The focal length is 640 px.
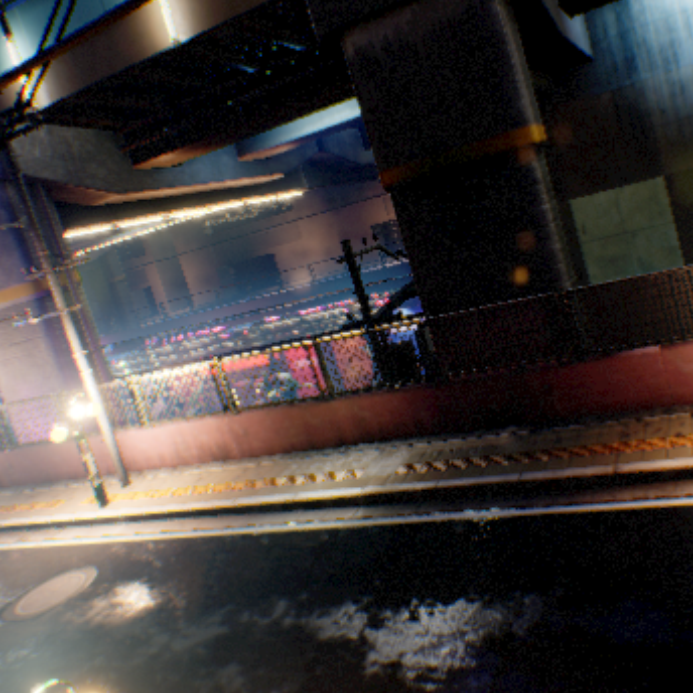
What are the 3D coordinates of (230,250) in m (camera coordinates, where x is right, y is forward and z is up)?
(-11.69, 68.61, 10.35)

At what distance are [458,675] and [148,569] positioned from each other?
21.4 ft

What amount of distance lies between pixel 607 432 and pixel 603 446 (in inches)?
20.6

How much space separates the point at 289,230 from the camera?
64513 mm

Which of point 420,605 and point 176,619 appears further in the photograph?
point 176,619

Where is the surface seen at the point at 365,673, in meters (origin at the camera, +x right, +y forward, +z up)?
(0.26, 7.14, -3.35)

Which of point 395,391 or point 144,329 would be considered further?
point 144,329

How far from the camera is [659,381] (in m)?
9.97

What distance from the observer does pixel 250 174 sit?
85.7ft

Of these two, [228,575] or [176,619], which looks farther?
[228,575]

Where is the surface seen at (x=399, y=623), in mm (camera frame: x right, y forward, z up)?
(667, 7726, -3110)

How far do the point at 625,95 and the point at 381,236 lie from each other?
43.6 meters

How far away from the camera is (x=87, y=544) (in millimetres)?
13503

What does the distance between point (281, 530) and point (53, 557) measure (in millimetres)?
5072

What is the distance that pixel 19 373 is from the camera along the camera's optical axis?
65.8 feet

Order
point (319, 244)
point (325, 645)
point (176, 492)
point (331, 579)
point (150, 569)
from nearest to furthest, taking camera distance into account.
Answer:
1. point (325, 645)
2. point (331, 579)
3. point (150, 569)
4. point (176, 492)
5. point (319, 244)

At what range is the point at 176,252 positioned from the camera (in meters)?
75.5

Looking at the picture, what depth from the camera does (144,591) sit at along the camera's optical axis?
1077cm

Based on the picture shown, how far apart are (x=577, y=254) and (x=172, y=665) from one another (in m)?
16.9

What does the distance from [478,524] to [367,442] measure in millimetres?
4169

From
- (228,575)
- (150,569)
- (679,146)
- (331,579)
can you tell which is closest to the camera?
(331,579)

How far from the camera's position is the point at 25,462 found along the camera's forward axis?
18.3 meters

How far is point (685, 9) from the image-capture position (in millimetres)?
16819
